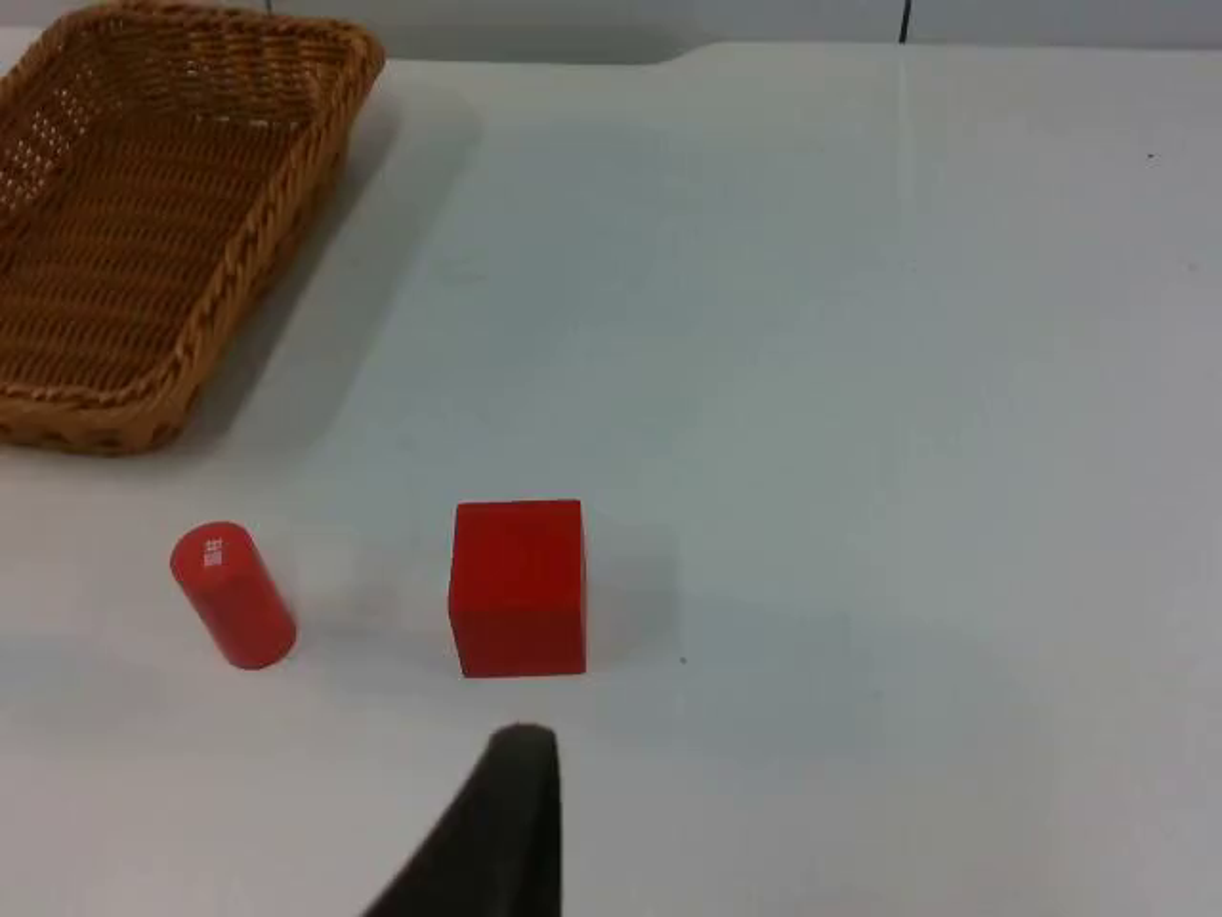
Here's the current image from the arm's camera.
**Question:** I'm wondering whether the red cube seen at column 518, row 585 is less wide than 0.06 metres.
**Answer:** Yes

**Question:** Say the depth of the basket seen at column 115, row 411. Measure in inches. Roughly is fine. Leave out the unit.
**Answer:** 19

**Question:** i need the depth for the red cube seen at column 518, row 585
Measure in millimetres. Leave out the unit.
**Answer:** 406

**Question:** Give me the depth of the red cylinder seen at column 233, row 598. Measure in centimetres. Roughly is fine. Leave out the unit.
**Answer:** 41

